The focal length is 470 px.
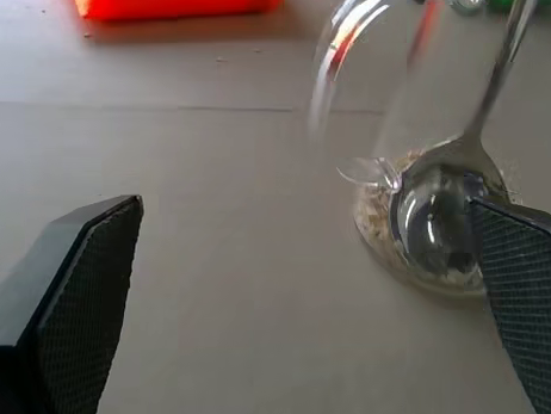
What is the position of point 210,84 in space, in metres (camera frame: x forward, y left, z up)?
(0.290, 0.041, 0.077)

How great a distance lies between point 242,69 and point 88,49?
10.4cm

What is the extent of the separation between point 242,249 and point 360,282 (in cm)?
4.8

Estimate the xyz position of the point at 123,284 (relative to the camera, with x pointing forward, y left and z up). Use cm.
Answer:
(9.0, 2.9, -1.5)

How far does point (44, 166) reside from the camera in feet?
0.689

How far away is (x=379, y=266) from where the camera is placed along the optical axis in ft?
0.634

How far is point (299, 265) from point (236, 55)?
0.636 ft

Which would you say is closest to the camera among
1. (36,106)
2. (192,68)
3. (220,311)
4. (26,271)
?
(26,271)

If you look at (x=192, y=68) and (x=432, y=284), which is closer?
(x=432, y=284)

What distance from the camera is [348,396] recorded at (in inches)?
5.95

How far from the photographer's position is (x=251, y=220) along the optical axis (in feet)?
0.664

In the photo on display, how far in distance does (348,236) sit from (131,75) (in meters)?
0.173

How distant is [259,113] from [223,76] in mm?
49

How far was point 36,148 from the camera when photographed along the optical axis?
21.8 centimetres

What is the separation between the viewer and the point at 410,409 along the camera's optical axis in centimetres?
15.1

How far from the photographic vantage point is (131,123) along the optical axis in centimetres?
24.5

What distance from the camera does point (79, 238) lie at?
0.073 metres

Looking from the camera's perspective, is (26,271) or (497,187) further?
(497,187)

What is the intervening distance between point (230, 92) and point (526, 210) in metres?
0.220

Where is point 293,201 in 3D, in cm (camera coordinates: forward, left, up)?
(21.5, -0.8, 0.3)

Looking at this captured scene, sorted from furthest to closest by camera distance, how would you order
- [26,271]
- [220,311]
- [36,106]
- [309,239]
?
[36,106]
[309,239]
[220,311]
[26,271]

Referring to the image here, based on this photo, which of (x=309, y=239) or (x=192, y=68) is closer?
(x=309, y=239)

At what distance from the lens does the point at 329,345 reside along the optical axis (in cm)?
16.3
